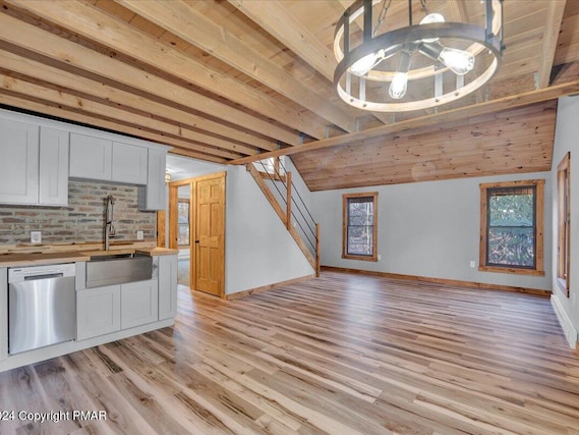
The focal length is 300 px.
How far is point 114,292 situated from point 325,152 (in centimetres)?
469

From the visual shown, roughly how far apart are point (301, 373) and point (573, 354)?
2.68m

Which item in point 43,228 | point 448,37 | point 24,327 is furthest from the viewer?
point 43,228

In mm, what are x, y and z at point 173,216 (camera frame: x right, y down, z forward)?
(-2549, -24, 6697)

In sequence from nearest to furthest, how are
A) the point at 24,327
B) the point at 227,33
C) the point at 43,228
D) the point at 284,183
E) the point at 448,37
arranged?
the point at 448,37, the point at 227,33, the point at 24,327, the point at 43,228, the point at 284,183

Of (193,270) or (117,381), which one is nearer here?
(117,381)

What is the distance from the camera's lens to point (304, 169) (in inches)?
295

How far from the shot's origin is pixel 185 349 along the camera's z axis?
3.08 m

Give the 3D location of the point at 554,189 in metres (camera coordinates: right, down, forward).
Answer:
(4.12, -0.43, 4.46)

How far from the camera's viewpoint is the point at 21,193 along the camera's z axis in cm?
305

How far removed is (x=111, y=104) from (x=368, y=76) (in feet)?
8.46

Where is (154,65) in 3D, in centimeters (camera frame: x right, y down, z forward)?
(-99, -111, 222)

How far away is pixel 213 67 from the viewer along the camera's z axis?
8.38 ft

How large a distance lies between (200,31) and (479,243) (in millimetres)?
5922

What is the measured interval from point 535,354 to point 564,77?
8.37 feet

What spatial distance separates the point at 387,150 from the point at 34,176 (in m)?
5.18

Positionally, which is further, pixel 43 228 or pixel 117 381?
pixel 43 228

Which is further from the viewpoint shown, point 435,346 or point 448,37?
point 435,346

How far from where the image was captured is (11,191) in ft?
9.84

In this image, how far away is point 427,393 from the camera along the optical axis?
7.30 feet

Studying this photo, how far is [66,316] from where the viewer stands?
9.87 ft

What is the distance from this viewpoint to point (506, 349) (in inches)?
115

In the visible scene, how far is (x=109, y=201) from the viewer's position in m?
3.87
